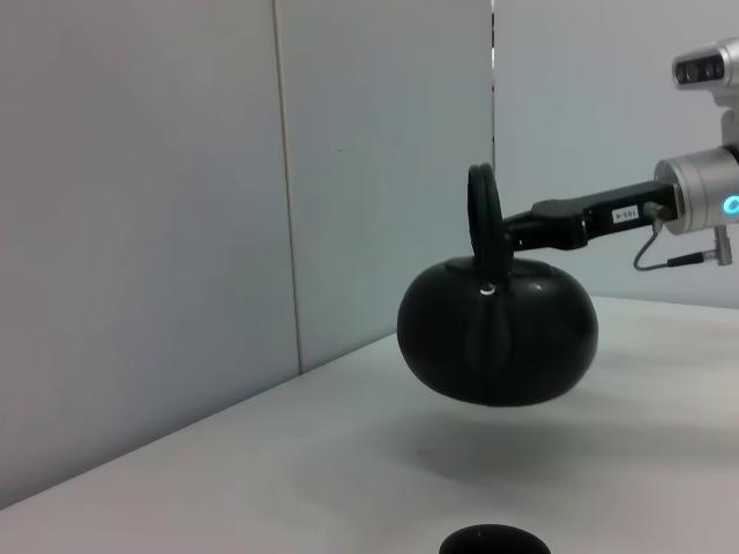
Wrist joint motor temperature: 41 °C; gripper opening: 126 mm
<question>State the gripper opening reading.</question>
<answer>126 mm</answer>
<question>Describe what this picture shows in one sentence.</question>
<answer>A robot arm with a black gripper holds a rounded black kettle-like pot above a white table, with pale panelled walls behind and the top of a dark object at the bottom edge.</answer>
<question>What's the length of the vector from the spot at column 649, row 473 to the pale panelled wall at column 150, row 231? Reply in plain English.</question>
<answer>Straight-line distance, the spot at column 649, row 473 to the pale panelled wall at column 150, row 231: 38.3 centimetres.</answer>
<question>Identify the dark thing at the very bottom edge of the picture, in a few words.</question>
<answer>A rounded black object, partly cut off</answer>
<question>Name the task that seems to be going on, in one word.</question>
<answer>Lifting</answer>
